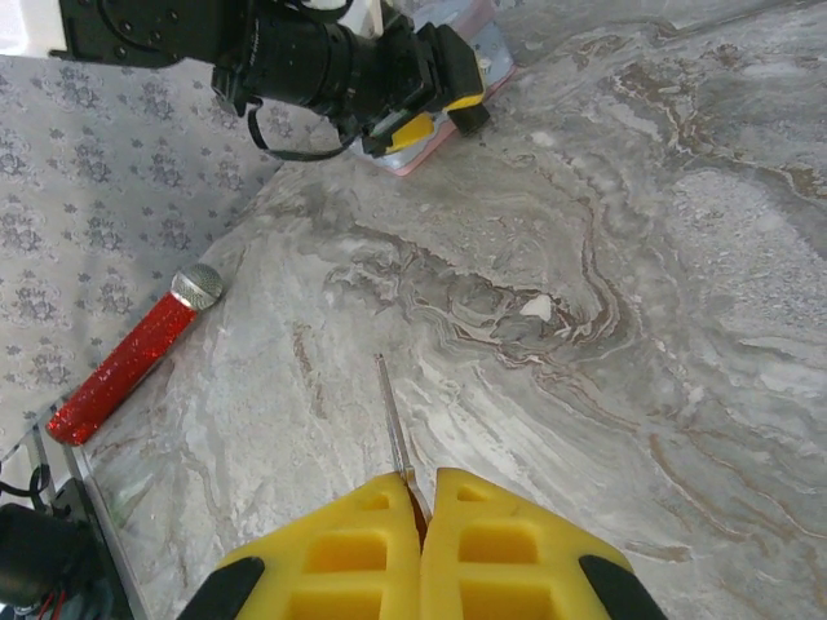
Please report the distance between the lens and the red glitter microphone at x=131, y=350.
522 mm.
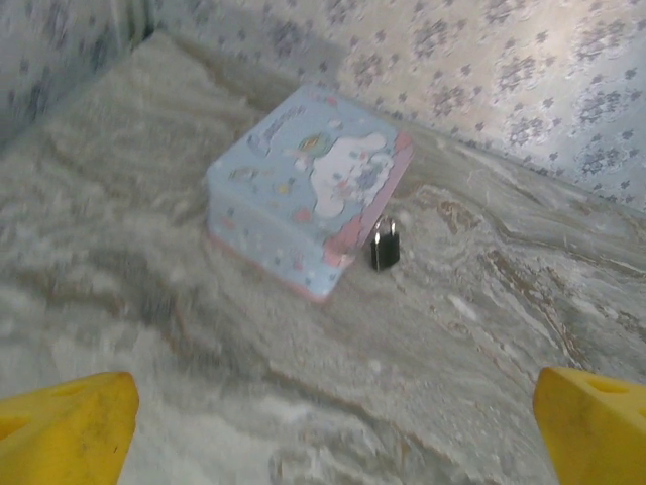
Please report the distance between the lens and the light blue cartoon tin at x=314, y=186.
315 mm.
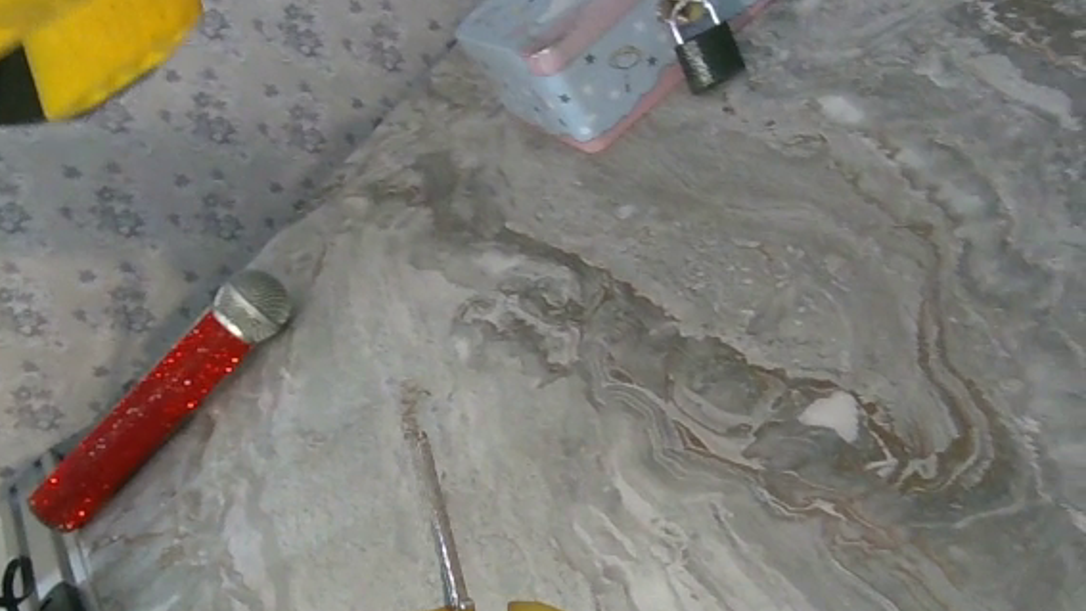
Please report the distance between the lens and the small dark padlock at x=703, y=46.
422 mm.
